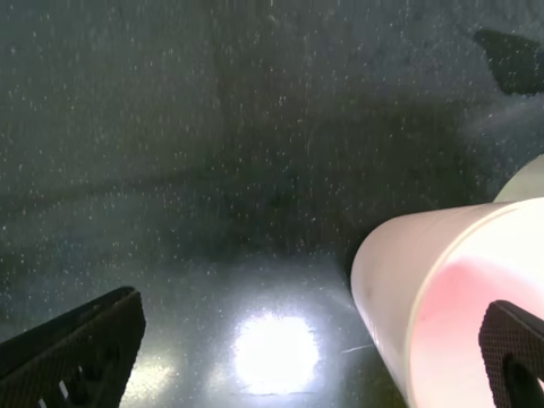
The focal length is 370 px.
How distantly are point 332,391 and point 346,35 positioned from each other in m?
0.17

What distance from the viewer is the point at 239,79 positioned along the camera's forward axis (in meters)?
0.17

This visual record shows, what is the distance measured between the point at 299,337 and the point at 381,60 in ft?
0.45

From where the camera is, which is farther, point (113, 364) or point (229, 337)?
point (229, 337)

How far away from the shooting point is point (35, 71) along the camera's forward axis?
16.0 cm

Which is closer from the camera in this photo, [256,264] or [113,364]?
[113,364]

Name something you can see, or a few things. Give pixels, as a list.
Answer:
- pink cup (472, 306)

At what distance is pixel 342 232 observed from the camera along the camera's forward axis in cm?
17.4

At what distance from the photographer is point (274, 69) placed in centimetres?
17.1

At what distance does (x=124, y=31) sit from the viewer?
16.3cm

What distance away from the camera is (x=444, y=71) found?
0.584 ft

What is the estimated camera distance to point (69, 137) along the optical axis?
6.38 inches

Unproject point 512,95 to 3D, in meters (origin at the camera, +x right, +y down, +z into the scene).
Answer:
(0.124, -0.056, 0.181)

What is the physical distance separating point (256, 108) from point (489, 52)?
122mm

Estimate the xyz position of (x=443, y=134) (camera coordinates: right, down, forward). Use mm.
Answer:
(86, -35, 178)

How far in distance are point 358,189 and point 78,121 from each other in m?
0.13

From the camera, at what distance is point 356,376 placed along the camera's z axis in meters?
0.18

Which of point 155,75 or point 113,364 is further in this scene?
point 155,75
